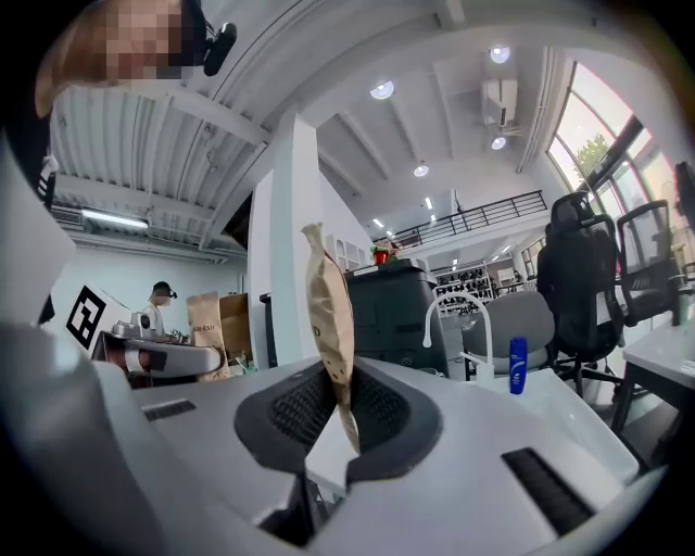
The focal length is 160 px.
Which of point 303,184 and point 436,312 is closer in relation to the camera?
point 436,312

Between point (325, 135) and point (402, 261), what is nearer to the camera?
point (402, 261)

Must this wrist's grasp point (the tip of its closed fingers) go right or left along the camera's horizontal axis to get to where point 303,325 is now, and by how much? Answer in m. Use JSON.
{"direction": "left", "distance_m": 0.178}

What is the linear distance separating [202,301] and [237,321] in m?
1.66

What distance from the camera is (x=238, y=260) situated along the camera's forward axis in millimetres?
3934

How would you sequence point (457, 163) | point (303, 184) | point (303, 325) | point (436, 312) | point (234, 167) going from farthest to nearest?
1. point (457, 163)
2. point (234, 167)
3. point (303, 184)
4. point (436, 312)
5. point (303, 325)

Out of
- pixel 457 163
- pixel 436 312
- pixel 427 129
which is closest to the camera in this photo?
pixel 436 312

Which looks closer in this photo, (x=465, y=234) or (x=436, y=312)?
(x=436, y=312)

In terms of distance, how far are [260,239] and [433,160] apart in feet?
20.64

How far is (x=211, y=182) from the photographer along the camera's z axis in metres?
1.72

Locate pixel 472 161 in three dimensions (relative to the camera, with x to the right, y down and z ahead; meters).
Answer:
(4.398, -3.966, 4.182)

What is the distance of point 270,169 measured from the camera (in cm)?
155.2

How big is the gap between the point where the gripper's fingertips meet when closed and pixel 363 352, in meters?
0.79

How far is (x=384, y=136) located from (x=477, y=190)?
3635 millimetres

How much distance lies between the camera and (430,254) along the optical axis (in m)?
5.41

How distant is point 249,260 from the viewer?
60.65 inches

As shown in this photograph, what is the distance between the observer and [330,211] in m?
2.76

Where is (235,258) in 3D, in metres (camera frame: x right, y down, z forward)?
(-2.916, -0.417, 3.801)

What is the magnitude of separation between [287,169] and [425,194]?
6.08m

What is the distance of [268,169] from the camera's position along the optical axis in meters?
1.54

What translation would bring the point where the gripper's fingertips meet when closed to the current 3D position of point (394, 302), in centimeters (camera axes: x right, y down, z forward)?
(23.9, 8.0, 66.0)

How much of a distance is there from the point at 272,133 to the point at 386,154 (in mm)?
4806

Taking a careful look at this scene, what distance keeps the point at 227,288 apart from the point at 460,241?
7102 mm

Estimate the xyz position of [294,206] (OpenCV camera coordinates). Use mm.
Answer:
(-265, -349, 785)

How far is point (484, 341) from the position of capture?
22.49 inches

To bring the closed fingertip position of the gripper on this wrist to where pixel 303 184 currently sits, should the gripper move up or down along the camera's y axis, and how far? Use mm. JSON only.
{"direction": "up", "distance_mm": 592}

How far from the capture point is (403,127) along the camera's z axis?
12.094 feet
